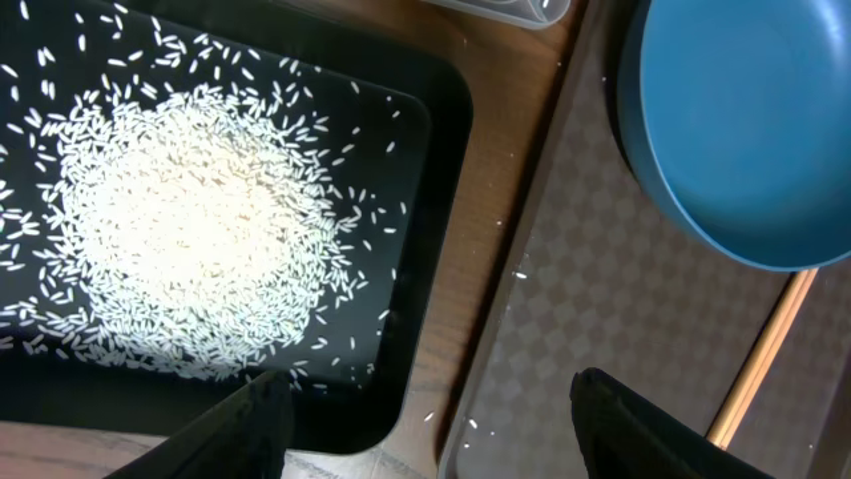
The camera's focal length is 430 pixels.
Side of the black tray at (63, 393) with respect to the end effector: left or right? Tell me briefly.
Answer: The black tray at (63, 393) lies to the gripper's left.
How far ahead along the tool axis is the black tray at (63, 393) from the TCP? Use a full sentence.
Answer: The remaining forward travel before the fingers are even with the black tray at (63, 393) is 7.3 centimetres.
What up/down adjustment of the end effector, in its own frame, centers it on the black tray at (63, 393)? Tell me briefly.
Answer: Move 7.6 centimetres down.
